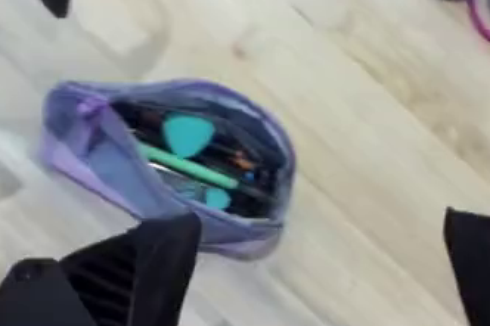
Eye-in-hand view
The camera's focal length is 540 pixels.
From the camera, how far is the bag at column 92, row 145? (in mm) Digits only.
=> 433
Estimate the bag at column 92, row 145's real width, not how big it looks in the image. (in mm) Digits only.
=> 130
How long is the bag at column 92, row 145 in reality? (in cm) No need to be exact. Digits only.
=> 20
